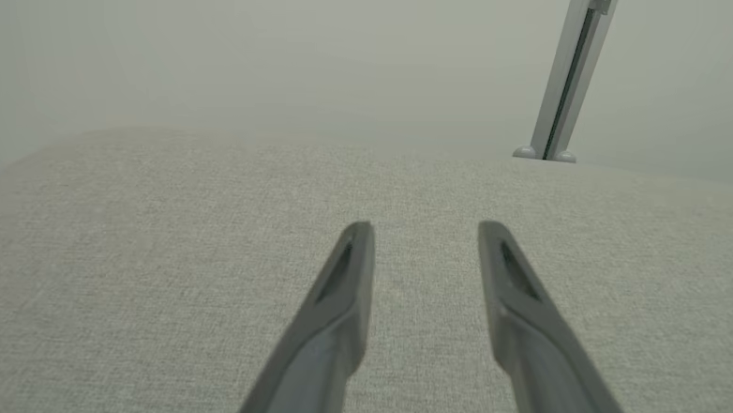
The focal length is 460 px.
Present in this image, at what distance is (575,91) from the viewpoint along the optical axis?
712 mm

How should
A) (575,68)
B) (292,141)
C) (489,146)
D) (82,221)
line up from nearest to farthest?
(82,221), (292,141), (575,68), (489,146)

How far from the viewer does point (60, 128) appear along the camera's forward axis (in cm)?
84.2

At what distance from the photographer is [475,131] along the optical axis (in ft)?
2.522

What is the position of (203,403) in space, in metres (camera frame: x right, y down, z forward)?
(-0.069, 0.084, 0.208)

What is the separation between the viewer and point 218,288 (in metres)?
0.266

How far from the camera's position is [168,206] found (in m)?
0.336

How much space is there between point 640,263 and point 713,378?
0.308ft

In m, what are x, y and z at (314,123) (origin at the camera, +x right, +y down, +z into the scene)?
(-0.085, -0.140, 0.790)

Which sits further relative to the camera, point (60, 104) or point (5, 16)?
point (60, 104)

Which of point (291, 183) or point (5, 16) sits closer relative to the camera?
point (291, 183)

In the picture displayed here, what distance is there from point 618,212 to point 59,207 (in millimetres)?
410

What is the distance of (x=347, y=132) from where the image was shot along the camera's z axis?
793 millimetres

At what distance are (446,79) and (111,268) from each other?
573mm

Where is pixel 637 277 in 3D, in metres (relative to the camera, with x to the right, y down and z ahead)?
(0.176, 0.046, 0.278)

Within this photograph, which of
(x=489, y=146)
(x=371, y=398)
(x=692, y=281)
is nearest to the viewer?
(x=371, y=398)

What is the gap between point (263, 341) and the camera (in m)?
0.235

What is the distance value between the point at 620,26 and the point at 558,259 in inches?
21.24

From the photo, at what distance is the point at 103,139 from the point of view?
0.450 m

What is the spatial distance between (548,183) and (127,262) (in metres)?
0.324

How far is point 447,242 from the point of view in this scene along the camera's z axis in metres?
0.303

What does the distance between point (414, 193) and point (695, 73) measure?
0.615 metres
